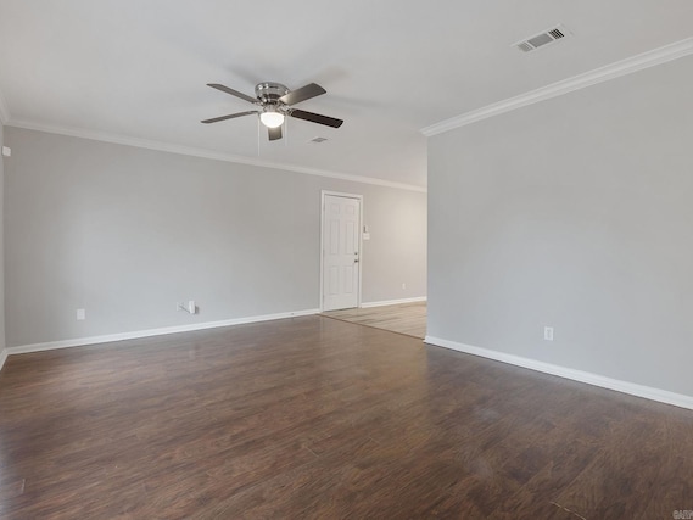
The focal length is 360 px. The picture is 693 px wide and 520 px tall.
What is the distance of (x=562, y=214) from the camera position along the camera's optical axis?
3.33 meters

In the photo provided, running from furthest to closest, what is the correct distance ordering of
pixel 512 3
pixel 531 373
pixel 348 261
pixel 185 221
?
pixel 348 261, pixel 185 221, pixel 531 373, pixel 512 3

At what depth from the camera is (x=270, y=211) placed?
5814 mm

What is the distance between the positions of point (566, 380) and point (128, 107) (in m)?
4.83

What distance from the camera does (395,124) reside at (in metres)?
4.13

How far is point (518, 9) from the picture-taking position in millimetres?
2193

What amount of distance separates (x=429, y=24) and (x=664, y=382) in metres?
3.08

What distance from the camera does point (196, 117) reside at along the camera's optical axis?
3.83 metres

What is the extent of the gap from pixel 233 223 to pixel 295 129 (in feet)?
6.17

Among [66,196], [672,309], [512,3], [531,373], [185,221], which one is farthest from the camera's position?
[185,221]

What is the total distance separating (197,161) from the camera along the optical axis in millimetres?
5055

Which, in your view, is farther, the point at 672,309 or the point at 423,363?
the point at 423,363

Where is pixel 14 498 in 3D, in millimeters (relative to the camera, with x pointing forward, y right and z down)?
(1627, -1546, 1109)

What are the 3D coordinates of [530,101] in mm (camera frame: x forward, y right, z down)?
(3485, 1717, -1486)

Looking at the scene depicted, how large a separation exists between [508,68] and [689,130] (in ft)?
4.36

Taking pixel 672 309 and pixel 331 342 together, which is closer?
pixel 672 309

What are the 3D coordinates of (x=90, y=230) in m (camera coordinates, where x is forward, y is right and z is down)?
(4.28, -3.10, -0.35)

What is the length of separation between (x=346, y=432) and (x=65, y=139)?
4.51 metres

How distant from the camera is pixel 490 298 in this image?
3.86 metres

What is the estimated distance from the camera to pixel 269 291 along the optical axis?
5.86m

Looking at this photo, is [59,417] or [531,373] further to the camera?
[531,373]

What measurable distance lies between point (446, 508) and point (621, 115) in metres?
3.16

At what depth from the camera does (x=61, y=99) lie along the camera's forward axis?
3308mm
